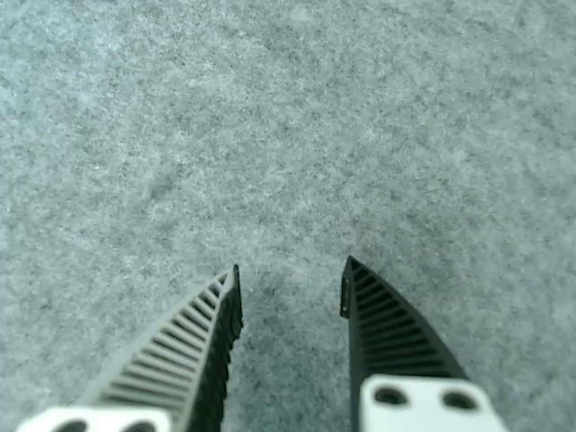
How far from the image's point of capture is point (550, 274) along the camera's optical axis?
0.19 m

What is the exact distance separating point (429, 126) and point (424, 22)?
50 mm

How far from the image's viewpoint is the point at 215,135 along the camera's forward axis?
0.18 meters

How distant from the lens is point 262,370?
16.8 centimetres

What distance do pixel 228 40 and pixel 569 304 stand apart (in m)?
0.20

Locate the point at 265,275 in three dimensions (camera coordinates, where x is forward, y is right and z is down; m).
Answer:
(0.173, -0.006, 0.027)

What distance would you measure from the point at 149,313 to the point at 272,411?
64 millimetres

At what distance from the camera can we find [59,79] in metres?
0.17

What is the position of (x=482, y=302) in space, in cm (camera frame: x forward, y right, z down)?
(18.3, 9.1, 4.1)

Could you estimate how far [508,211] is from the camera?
18.9 cm

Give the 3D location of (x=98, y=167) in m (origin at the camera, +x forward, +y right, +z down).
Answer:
(0.170, -0.075, -0.018)

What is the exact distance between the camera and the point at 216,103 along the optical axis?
17.8 centimetres

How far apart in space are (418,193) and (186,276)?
108mm

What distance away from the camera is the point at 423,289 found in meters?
0.18

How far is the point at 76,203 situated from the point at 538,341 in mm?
209

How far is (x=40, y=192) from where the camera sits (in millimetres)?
167

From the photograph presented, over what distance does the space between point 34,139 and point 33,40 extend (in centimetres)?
4.2

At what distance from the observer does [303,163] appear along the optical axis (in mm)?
179
